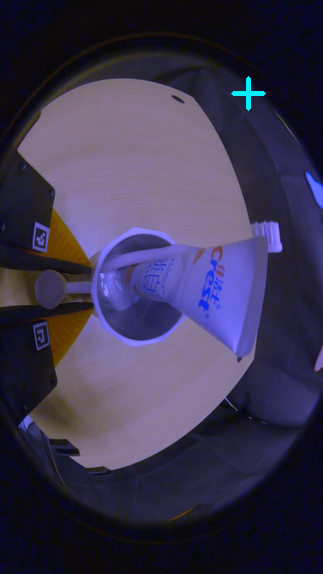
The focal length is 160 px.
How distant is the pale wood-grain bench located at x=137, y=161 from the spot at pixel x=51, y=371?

11.6 inches

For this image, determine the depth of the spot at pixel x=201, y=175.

10.9 inches

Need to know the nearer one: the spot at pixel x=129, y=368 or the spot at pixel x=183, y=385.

The spot at pixel x=129, y=368

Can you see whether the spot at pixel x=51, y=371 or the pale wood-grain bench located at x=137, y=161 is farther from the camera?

The pale wood-grain bench located at x=137, y=161

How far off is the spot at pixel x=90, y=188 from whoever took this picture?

6.4 inches

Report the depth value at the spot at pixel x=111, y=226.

7.3 inches

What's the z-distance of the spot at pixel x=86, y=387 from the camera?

6.9 inches

